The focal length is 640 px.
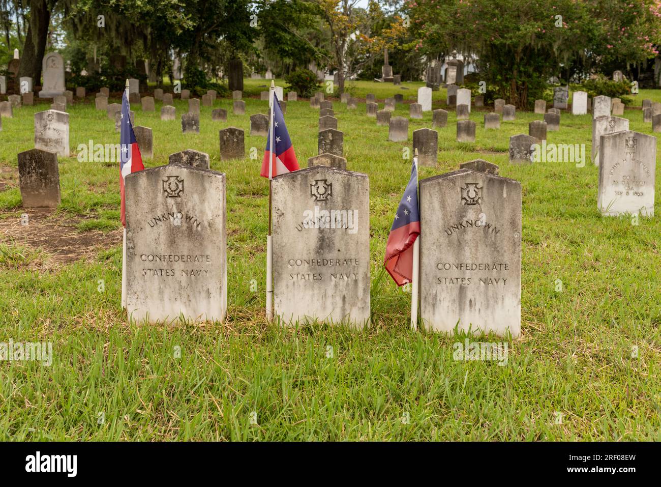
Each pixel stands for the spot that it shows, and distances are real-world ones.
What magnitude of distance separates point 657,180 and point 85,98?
2371 centimetres

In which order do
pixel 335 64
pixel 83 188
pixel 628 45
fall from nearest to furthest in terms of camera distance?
pixel 83 188 → pixel 628 45 → pixel 335 64

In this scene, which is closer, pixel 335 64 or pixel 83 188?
pixel 83 188

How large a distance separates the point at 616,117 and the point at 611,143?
5.32 m

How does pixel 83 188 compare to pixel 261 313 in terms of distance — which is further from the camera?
pixel 83 188

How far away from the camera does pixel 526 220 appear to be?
8492mm

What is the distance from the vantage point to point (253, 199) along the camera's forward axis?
9406mm

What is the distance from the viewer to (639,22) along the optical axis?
88.4 feet

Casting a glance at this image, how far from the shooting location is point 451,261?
4.73m

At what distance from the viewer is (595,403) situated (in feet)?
12.3

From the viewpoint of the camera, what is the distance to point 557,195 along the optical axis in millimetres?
9766

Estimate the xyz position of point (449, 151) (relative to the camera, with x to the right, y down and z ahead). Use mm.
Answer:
(2638, -2036, 14055)

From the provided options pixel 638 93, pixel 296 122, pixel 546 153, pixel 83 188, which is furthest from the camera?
pixel 638 93

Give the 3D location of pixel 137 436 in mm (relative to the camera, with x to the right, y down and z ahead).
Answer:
(-1026, 1028, 3379)

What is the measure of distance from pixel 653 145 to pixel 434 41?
1937 cm

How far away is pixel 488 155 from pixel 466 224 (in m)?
9.41

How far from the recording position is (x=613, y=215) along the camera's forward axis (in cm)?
855

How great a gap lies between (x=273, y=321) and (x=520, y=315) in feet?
6.45

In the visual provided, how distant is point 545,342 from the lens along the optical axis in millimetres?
4660

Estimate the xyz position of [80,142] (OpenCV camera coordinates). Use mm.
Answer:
(-5674, -2281, 14391)

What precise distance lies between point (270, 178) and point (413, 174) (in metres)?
1.15

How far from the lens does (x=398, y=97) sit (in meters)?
28.5

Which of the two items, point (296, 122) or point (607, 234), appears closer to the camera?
point (607, 234)
